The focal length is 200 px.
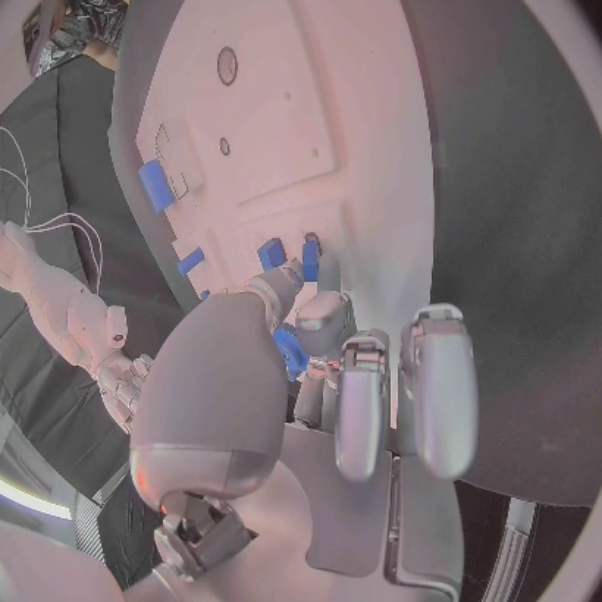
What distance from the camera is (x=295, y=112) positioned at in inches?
3.76

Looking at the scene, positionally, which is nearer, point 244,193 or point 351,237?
point 351,237

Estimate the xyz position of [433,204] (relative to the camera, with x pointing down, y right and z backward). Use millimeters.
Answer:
(-39, 67, -85)

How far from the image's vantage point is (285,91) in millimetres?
91

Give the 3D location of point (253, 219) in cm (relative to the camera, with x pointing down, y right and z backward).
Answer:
(-5.8, -4.1, -16.7)

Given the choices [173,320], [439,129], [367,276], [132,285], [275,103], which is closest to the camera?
[439,129]

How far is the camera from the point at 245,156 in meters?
0.132

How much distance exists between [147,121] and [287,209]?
26.7 centimetres

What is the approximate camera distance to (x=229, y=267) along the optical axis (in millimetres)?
235

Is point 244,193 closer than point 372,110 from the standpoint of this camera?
No

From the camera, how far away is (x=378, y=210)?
0.104 meters

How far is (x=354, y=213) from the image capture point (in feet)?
0.370

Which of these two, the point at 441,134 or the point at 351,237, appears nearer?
the point at 441,134

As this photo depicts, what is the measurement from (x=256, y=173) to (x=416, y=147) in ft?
0.349

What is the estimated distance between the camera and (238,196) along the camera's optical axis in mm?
160

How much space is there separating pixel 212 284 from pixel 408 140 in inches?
10.95

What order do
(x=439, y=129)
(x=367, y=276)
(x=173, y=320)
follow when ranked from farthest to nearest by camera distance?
(x=173, y=320), (x=367, y=276), (x=439, y=129)

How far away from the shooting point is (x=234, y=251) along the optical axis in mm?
213

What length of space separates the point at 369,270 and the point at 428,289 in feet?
0.126

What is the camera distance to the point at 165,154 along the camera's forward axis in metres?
0.174

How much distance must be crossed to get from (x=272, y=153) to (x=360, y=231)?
7.0 cm

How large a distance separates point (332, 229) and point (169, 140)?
0.608 feet

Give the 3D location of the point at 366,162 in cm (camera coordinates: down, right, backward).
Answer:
(-5.8, 3.5, -9.4)
